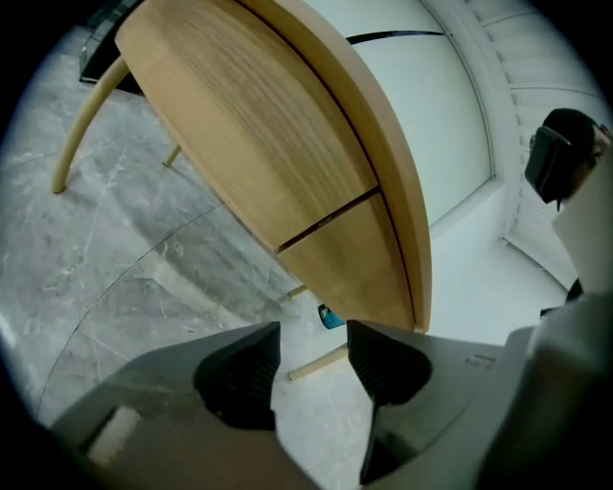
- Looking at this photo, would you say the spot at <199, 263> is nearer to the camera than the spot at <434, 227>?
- Yep.
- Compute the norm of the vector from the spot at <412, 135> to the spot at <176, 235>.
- Approx. 153 cm.
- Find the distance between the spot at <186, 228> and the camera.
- Approx. 39 cm.
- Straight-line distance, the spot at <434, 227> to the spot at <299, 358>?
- Approx. 157 cm.
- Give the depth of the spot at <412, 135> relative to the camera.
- Approx. 80 cm.
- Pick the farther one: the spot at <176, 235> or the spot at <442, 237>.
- The spot at <442, 237>.
